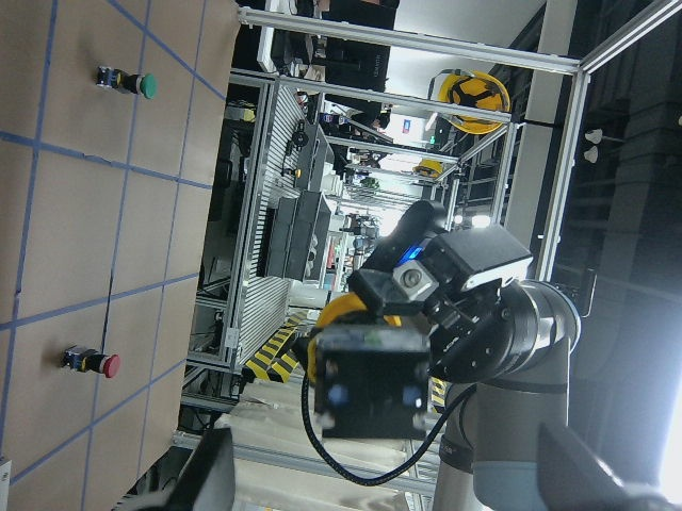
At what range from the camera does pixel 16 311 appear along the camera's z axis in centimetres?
66.0

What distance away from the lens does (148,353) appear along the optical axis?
112.4 centimetres

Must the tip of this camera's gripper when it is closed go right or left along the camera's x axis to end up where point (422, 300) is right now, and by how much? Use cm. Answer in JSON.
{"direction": "right", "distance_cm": 3.3}

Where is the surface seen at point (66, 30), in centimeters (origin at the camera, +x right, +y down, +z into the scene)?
(-37.0, -30.4, 65.7)

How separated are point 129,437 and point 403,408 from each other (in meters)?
1.017

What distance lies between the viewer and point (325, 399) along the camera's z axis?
272 mm

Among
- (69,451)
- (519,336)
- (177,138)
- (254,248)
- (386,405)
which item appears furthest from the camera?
(254,248)

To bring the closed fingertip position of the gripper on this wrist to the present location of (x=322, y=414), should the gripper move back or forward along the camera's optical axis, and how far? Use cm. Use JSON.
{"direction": "forward", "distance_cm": 11.5}

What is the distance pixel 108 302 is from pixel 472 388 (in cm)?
69.9

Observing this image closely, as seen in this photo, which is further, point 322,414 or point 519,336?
point 519,336

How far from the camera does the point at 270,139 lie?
2.002m

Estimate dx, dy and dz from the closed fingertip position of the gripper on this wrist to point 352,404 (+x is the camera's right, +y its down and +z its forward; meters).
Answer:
(-0.008, 0.023, 0.112)

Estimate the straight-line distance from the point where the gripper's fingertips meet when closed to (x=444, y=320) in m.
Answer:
0.152

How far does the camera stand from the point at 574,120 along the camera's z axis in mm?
1291

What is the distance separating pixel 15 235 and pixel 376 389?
0.578m

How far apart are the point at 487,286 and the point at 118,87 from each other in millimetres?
683

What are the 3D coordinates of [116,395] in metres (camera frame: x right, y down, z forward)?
(-0.460, 0.280, 1.001)

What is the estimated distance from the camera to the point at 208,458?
12.5cm

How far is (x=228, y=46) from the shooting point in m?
1.282

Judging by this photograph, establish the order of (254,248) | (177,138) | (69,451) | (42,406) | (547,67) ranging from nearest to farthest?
(42,406) < (69,451) < (177,138) < (547,67) < (254,248)

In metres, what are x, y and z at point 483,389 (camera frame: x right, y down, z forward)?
(0.123, 0.117, 0.437)

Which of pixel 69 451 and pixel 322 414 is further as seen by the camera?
pixel 69 451

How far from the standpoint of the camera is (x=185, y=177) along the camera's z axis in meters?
1.153

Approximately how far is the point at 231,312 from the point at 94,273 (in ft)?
3.723

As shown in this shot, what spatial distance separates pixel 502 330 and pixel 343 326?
5.21 inches

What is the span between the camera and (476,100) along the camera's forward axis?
211.9 cm

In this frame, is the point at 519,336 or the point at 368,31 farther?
the point at 368,31
